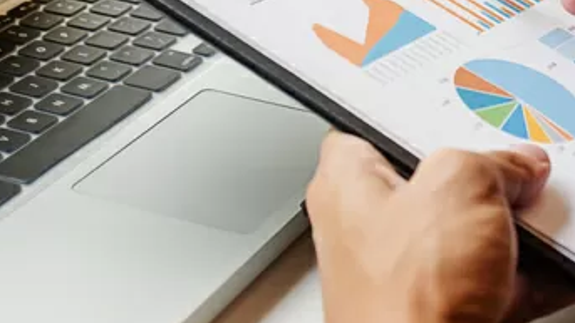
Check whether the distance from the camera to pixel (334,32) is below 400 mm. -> no
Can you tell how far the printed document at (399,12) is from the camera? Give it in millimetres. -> roughly 701 mm
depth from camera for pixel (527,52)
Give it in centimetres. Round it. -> roughly 70 cm
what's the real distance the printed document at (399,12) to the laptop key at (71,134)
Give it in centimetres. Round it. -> roughly 14 cm
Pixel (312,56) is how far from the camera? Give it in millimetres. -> roughly 660 mm
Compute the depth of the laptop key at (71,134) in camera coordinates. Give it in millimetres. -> roughly 718 mm
